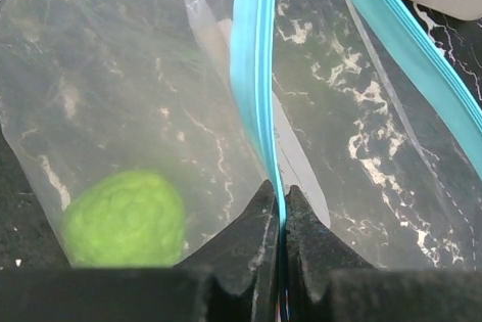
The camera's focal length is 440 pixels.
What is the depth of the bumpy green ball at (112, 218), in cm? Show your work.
Actual size ~ 8.3 cm
Opposite edges: (62, 218), (184, 218)
Apparent size = 184 - 62 = 122 px
Distance from the camera = focal length * actual size / apparent size = 440 * 8.3 / 122 = 29.9 cm
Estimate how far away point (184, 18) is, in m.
0.355
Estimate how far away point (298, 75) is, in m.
0.379
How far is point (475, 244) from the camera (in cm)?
40.2
